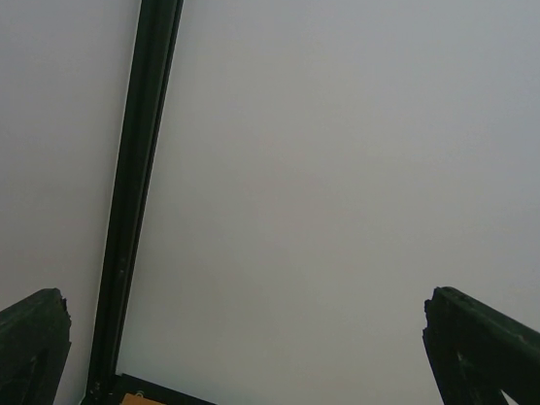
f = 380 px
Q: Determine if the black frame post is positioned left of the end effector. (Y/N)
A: Y
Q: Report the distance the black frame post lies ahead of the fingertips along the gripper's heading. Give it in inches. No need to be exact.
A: I'd say 12 inches.
